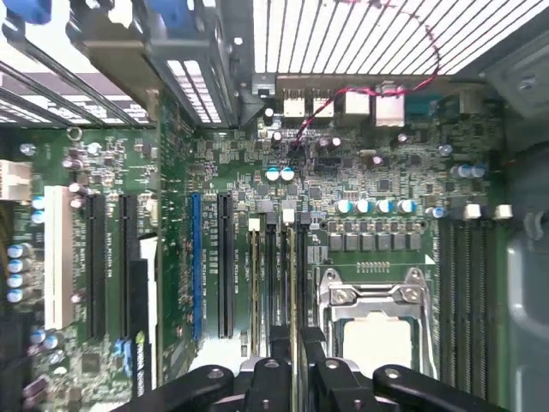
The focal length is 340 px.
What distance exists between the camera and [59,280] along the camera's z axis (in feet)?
0.659

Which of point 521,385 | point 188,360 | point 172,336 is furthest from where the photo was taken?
point 521,385

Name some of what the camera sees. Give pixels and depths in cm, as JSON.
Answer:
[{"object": "square silver metal CPU socket", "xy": [377, 318], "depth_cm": 21.5}]

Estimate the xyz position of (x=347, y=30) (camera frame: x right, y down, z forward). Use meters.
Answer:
(0.031, -0.075, 0.140)

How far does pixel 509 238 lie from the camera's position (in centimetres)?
22.6

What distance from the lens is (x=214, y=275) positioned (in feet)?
0.720

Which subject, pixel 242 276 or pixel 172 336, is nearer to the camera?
pixel 172 336

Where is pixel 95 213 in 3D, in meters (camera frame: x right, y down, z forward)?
(-0.109, 0.001, 0.208)

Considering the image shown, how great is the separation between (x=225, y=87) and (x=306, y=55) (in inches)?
1.69

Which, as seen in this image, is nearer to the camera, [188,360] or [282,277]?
[188,360]

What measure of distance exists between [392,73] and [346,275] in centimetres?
12.4

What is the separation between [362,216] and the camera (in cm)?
22.2

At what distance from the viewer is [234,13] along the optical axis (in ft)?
0.411

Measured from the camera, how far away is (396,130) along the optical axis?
0.676 ft

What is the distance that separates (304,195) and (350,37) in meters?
0.100

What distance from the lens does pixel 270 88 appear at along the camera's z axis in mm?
197

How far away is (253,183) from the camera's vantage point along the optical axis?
0.220 meters

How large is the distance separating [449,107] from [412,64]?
0.190ft
